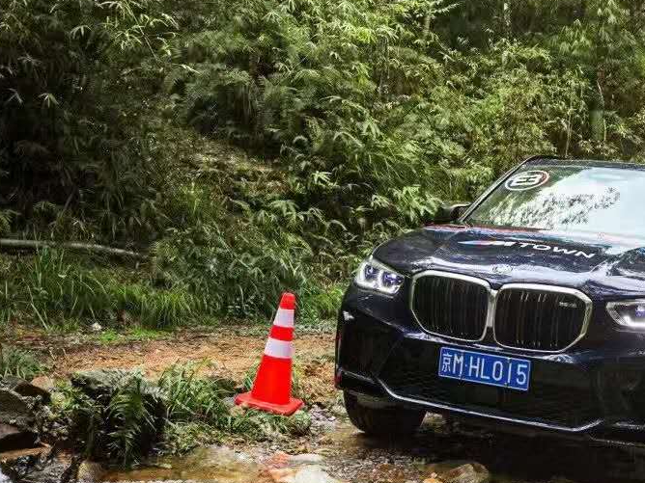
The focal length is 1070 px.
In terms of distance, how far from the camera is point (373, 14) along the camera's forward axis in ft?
53.3

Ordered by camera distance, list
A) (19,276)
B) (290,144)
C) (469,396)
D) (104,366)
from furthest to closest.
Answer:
(290,144) → (19,276) → (104,366) → (469,396)

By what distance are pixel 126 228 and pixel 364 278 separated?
629cm

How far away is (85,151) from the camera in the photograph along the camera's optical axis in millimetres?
11663

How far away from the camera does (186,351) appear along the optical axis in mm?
9057

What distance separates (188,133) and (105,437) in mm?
9065

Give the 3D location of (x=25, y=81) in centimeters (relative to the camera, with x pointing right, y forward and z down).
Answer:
(-294, 1087, -158)

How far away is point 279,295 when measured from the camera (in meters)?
11.5

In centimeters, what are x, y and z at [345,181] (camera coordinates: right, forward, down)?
(31, 1471, -81)

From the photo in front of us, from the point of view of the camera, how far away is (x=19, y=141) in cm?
1108

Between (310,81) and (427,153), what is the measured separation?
7.83ft

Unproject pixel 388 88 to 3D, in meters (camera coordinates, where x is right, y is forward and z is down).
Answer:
(1.09, 17.68, -2.51)

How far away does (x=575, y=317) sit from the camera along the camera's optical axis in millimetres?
5220

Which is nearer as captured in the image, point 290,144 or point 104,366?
point 104,366

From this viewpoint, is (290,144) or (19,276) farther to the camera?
(290,144)

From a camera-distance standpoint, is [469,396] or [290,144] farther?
[290,144]

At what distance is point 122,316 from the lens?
10240 mm

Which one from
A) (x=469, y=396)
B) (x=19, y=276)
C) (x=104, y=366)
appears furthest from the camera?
(x=19, y=276)

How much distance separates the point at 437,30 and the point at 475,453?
16.1 meters

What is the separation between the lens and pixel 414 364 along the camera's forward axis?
549cm

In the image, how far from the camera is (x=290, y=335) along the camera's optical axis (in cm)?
664

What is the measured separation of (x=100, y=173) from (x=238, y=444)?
232 inches

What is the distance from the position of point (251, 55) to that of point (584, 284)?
10603mm
